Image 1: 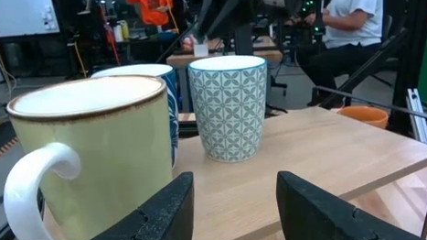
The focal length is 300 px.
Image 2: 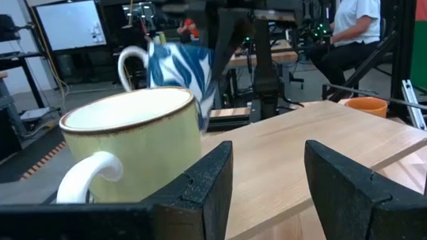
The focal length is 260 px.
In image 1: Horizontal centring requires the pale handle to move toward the right.
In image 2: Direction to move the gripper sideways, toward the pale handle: left.
